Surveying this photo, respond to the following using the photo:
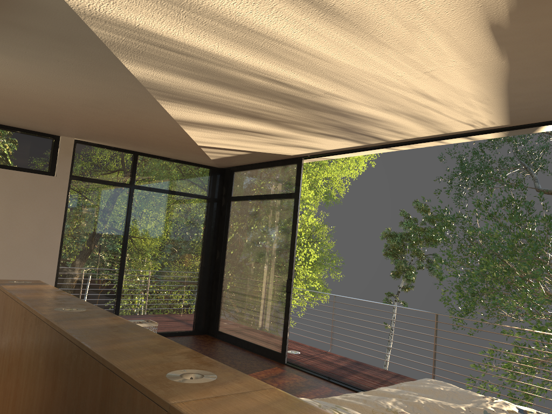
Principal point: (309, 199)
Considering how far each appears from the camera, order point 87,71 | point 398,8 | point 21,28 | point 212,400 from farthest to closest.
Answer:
point 87,71, point 21,28, point 398,8, point 212,400

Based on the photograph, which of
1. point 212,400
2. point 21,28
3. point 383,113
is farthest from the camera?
point 383,113

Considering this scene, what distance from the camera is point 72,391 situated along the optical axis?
1.64 m

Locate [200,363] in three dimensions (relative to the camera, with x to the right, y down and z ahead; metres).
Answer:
(-0.34, 0.51, 1.49)

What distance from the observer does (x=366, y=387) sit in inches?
192

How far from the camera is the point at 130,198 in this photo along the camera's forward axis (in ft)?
20.9

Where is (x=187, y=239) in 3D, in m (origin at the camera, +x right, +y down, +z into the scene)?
(-1.76, 0.57, 6.88)

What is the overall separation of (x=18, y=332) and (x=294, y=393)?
2740 millimetres

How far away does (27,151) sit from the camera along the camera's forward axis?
5572mm

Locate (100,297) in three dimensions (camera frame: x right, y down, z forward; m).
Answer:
(-2.67, 1.25, 6.08)

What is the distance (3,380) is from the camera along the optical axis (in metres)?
2.53

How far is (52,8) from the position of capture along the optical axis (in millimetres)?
1329

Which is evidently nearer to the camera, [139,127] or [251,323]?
[139,127]

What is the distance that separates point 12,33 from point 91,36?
0.34 meters

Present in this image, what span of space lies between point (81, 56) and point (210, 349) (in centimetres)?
493

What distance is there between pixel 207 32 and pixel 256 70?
464 mm

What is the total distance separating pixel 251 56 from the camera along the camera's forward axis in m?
1.78

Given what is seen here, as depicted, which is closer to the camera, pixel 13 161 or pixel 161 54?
pixel 161 54

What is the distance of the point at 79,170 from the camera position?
19.6ft

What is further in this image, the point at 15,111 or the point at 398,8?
the point at 15,111

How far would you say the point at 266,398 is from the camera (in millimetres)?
1199

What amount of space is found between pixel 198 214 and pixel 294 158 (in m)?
1.93

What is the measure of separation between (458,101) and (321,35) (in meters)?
1.43
